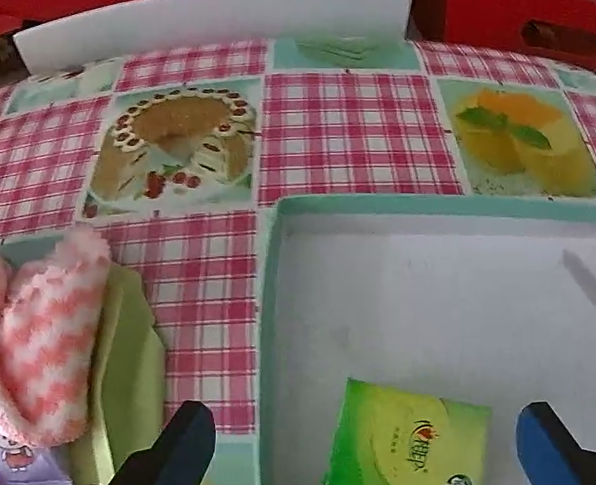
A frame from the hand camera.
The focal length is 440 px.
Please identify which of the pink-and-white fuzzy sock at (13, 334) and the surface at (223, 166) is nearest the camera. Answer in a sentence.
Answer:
Comparing the pink-and-white fuzzy sock at (13, 334) with the surface at (223, 166), the nearer to the camera is the pink-and-white fuzzy sock at (13, 334).
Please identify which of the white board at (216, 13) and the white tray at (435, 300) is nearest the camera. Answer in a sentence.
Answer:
Comparing the white board at (216, 13) with the white tray at (435, 300), the nearer to the camera is the white tray.
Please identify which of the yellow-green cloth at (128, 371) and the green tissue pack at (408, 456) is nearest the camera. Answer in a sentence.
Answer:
Comparing the yellow-green cloth at (128, 371) with the green tissue pack at (408, 456), the nearer to the camera is the green tissue pack.
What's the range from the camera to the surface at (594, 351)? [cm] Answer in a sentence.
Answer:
From where the picture was taken, the surface at (594, 351) is about 19.0 cm away.
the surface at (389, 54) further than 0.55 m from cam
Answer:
no
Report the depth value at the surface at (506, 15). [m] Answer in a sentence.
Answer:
Seen from the camera, the surface at (506, 15) lies at a depth of 0.383 m.
